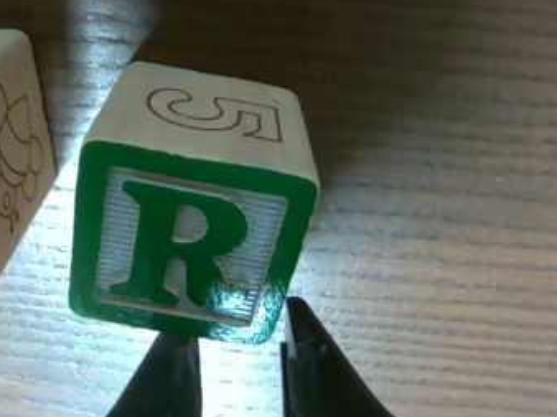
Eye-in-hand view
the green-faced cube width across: 3.1 cm
